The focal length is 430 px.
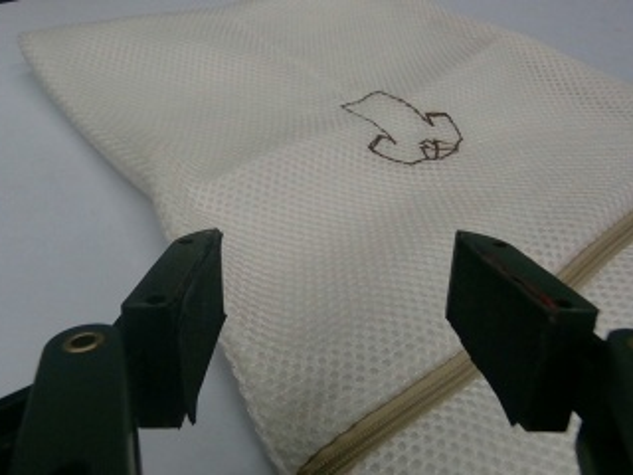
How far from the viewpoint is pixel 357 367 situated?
140 millimetres

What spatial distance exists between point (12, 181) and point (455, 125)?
0.235 meters

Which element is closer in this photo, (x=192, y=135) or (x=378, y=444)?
(x=378, y=444)

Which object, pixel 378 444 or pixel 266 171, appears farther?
pixel 266 171

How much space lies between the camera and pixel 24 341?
0.147 metres

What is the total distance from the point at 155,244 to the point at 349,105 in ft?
0.459

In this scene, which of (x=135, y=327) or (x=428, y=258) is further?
(x=428, y=258)

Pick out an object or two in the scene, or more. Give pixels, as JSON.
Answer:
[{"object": "mesh", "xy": [331, 256]}, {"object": "zipper", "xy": [430, 388]}]

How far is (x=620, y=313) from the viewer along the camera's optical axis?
176 millimetres

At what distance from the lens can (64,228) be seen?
181 millimetres

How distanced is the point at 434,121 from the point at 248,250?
140 mm

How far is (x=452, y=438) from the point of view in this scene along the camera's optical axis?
0.123 meters

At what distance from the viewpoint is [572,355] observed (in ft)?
0.231

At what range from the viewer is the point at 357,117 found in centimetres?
24.7

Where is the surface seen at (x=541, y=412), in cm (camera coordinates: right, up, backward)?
(3.8, -2.9, -7.4)

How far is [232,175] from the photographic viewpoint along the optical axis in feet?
0.681

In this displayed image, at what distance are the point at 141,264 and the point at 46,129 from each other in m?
0.110

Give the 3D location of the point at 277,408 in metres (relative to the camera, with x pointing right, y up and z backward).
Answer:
(-0.012, -0.053, -0.133)
